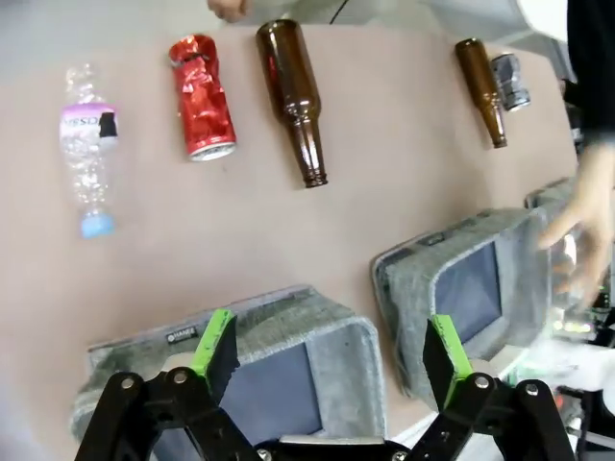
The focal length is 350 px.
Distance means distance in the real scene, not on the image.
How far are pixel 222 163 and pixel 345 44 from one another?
0.243 metres

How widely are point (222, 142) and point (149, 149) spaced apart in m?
0.089

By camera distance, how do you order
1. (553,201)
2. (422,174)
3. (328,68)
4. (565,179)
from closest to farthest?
(328,68) < (422,174) < (553,201) < (565,179)

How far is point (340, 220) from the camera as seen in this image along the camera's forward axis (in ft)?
1.390

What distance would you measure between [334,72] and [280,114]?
12.1 cm

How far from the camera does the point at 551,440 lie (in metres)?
0.062

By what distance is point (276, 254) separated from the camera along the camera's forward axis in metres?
0.391

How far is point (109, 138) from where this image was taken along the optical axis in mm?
286

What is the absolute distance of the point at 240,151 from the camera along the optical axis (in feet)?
1.229

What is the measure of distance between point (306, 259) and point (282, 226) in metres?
0.048

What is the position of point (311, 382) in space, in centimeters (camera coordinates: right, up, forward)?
(0.5, -17.9, 40.0)

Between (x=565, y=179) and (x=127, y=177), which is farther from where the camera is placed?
(x=565, y=179)

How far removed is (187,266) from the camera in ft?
1.154

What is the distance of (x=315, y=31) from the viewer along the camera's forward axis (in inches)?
16.23

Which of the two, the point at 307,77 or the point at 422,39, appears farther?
the point at 422,39

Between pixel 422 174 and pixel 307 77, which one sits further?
pixel 422 174

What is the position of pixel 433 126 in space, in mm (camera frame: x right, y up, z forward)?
(192, 166, 489)

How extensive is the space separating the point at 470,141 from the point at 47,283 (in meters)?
0.624

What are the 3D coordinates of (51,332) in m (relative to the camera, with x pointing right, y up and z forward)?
(-0.272, -0.103, 0.289)

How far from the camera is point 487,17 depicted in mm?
1757

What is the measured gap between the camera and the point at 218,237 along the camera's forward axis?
0.365m

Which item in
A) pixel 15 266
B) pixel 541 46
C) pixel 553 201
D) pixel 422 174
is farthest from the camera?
pixel 541 46

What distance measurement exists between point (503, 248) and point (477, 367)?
0.499m
